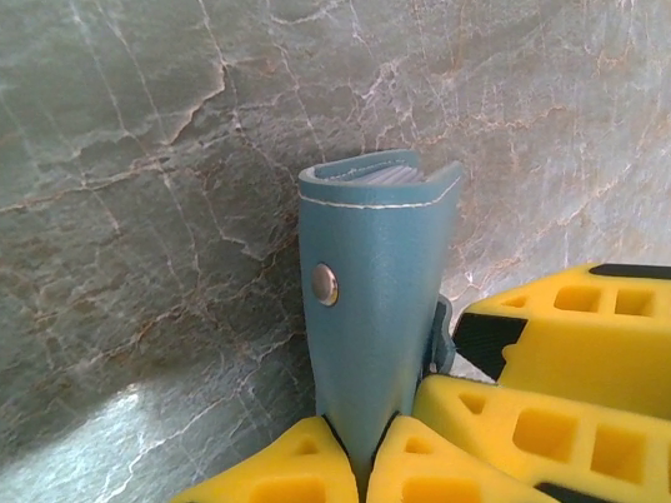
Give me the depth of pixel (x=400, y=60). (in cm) 12.9 cm
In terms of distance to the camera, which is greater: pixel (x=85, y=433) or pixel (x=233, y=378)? pixel (x=233, y=378)
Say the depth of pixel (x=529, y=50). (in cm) 17.1 cm
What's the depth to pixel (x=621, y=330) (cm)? 10.5 cm
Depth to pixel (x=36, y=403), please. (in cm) 8.7 cm
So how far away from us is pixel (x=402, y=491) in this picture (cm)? 6.7 cm
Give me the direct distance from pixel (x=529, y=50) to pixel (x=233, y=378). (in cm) 14.7 cm
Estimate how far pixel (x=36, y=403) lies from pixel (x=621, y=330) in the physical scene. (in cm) 11.8 cm
